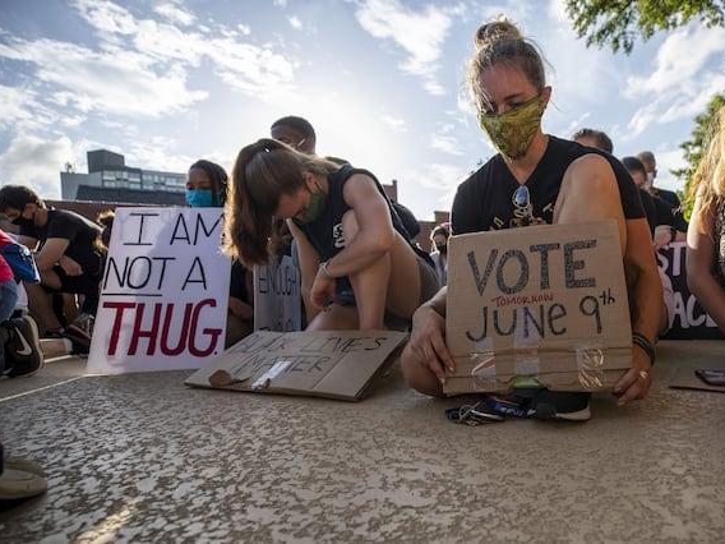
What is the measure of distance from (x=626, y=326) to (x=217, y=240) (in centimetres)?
190

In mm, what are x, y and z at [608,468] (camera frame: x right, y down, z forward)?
(461, 367, 883)

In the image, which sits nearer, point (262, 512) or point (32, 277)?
point (262, 512)

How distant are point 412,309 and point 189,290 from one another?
1090 millimetres

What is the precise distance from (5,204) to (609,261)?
406cm

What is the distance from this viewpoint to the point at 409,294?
7.33ft

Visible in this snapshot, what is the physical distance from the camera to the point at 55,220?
362 cm

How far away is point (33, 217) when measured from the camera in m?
3.61

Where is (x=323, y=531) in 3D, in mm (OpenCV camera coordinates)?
(-59, 393, 718)

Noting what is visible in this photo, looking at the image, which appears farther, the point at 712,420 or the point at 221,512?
the point at 712,420

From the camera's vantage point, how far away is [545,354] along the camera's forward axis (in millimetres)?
1164

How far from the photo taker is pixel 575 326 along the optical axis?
3.80 feet

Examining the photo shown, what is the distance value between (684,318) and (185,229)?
2.69 meters

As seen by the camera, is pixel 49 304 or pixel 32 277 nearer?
pixel 32 277

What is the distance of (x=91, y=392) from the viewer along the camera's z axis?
1.75 metres

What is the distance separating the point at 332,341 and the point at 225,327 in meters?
0.73

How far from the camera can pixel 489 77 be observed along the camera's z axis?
143 centimetres

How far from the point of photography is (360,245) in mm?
1900

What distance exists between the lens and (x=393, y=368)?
78.1 inches

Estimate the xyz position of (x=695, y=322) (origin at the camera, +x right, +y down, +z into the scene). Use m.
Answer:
(1.79, 0.27, 2.52)

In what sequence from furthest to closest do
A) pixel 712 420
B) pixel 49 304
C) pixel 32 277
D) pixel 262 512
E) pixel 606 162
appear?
pixel 49 304, pixel 32 277, pixel 606 162, pixel 712 420, pixel 262 512

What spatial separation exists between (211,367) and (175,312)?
2.00 ft

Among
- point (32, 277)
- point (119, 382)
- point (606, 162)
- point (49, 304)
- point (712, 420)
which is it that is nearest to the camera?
point (712, 420)
